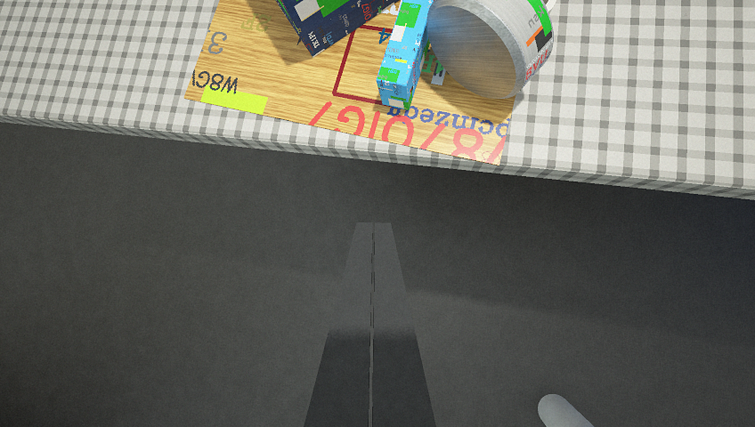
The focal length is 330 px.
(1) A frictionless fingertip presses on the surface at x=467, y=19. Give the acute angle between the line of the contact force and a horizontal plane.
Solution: 0°
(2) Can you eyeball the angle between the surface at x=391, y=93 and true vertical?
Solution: 0°
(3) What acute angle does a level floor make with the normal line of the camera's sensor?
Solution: 78°
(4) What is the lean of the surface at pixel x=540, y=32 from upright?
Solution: 39°
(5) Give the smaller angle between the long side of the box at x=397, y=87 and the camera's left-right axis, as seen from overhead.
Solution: 72°
